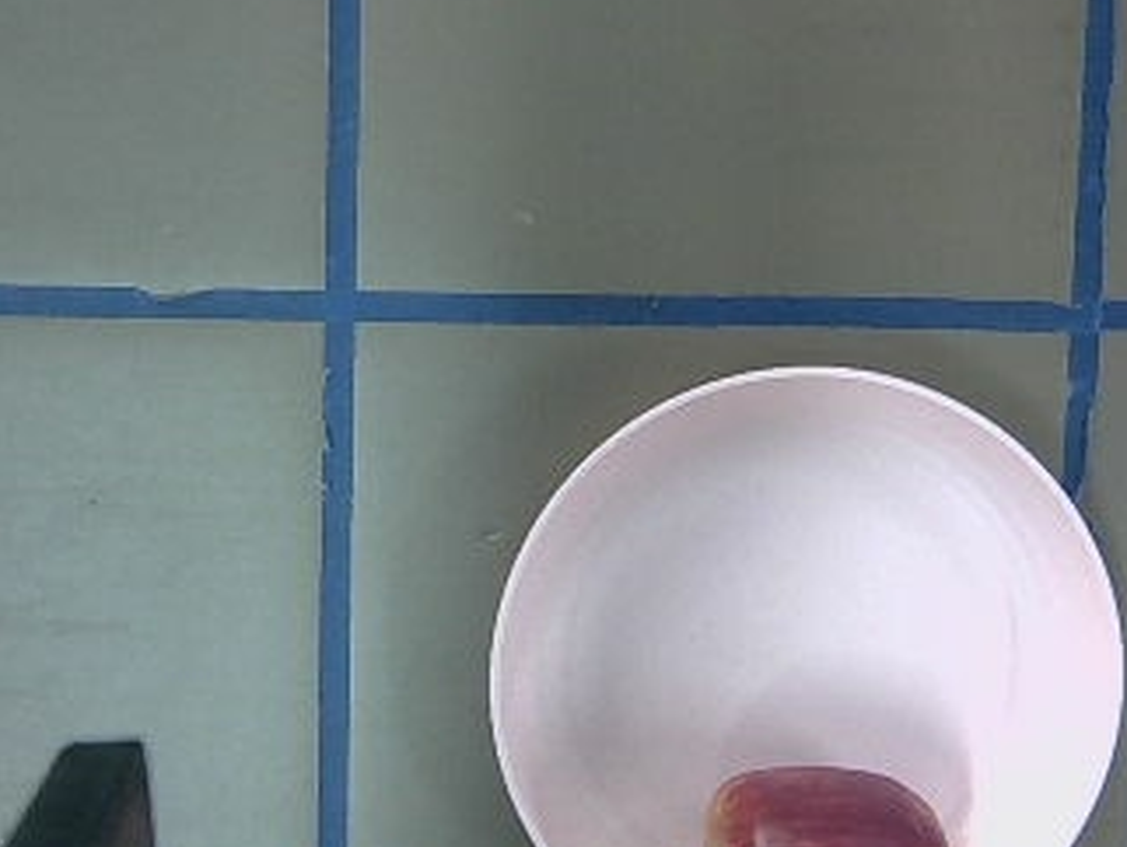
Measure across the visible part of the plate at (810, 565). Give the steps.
Real size: about 19.6 cm
Edge pixels: (493, 698), (1119, 630)
Size in the image = sqrt((1119 - 493)^2 + (698 - 630)^2) = 630 px
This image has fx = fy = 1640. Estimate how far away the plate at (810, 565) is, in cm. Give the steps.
Distance from the camera = focal length * real size / size in the image = 1640 * 19.6 / 630 = 51.0 cm
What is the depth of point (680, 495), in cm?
52.3
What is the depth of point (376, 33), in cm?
51.4
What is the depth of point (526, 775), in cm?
51.3
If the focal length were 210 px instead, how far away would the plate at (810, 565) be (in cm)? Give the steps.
Distance from the camera = focal length * real size / size in the image = 210 * 19.6 / 630 = 6.5 cm
